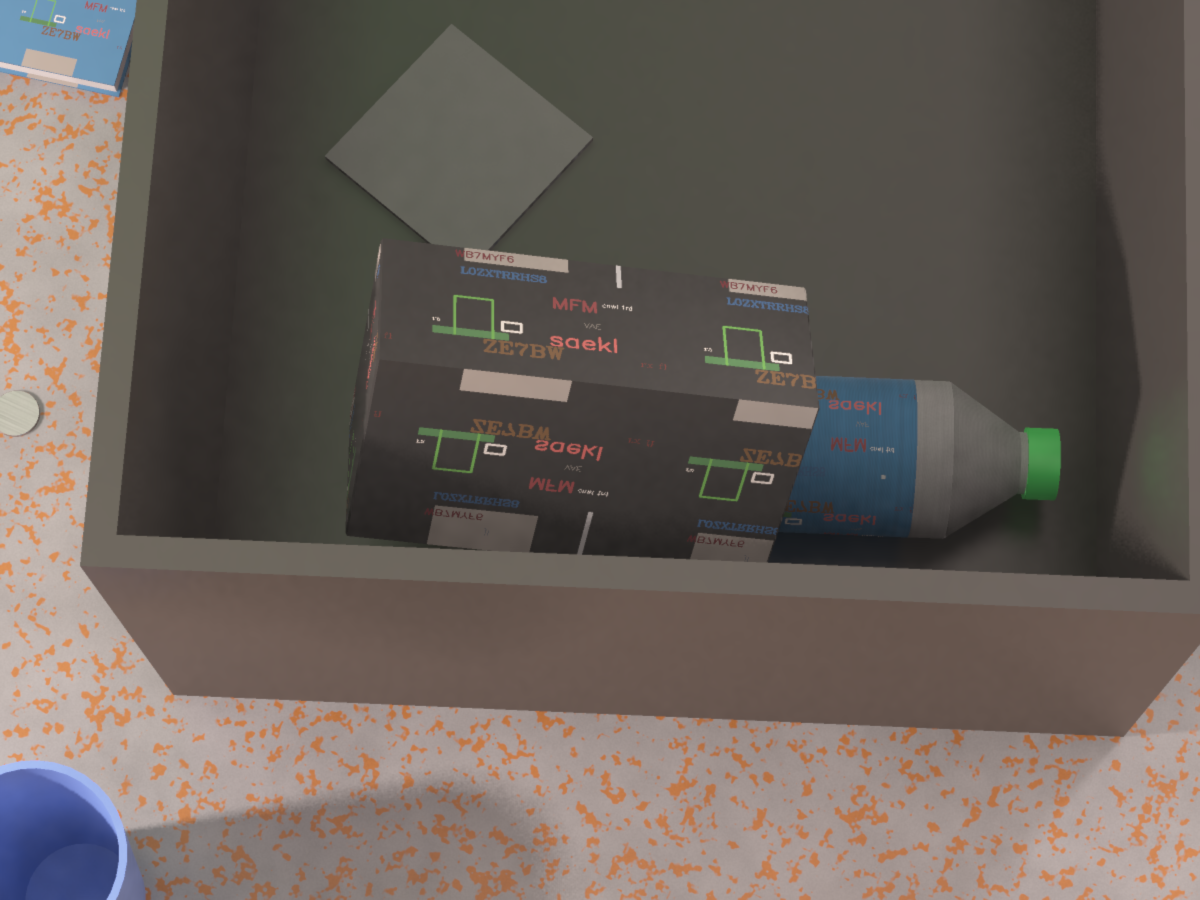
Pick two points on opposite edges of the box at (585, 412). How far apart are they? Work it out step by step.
True span ≈ 17.3 cm
Opposite edges: (355, 385), (808, 439)
Span in the image = √((808 − 355)² + (439 − 385)²) = 456 px
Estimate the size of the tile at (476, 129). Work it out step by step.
True span ≈ 8.4 cm
Opposite edges: (395, 216), (521, 81)
Span in the image = √((521 − 395)² + (216 − 81)²) = 185 px
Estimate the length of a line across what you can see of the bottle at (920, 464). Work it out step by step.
True span ≈ 6.5 cm
Opposite edges: (917, 537), (924, 380)
Span in the image = √((924 − 917)² + (537 − 380)²) = 157 px
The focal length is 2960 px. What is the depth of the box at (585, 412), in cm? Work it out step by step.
Distance = focal length × true span / span in the image = 2960 × 17.3 / 456 = 112.3 cm
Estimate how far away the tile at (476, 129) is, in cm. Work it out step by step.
Distance = focal length × true span / span in the image = 2960 × 8.4 / 185 = 134.4 cm
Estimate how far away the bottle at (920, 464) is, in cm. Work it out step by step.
Distance = focal length × true span / span in the image = 2960 × 6.5 / 157 = 122.5 cm
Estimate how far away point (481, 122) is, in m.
1.314
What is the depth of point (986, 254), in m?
1.297
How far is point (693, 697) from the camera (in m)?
1.203
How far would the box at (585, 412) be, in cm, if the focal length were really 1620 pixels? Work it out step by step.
Distance = focal length × true span / span in the image = 1620 × 17.3 / 456 = 61.5 cm
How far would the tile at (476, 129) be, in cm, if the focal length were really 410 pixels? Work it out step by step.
Distance = focal length × true span / span in the image = 410 × 8.4 / 185 = 18.6 cm
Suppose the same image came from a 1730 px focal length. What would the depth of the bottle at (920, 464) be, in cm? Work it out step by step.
Distance = focal length × true span / span in the image = 1730 × 6.5 / 157 = 71.6 cm
